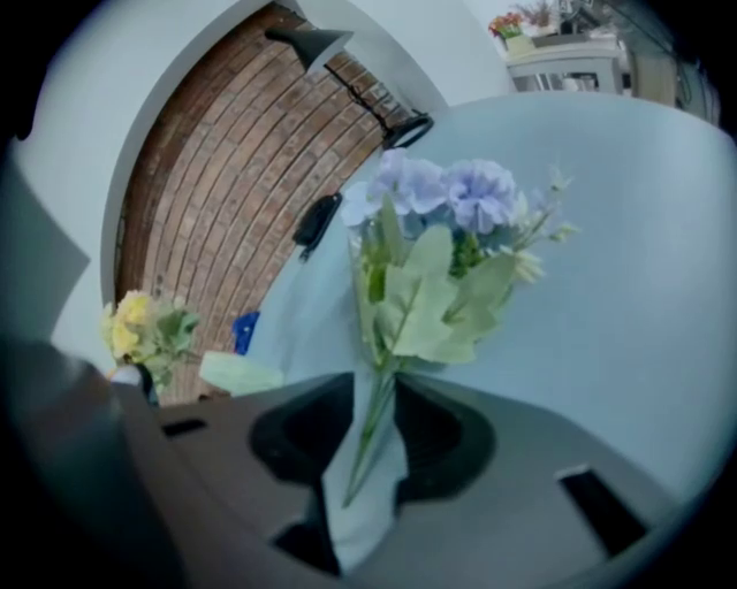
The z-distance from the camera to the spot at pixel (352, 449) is 12 centimetres.
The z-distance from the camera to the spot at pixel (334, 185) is 54 centimetres.
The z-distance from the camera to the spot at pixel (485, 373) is 9 centimetres.
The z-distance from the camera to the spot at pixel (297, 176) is 48 centimetres.
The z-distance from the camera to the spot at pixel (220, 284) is 55 centimetres.
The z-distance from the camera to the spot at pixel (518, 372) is 7 centimetres.
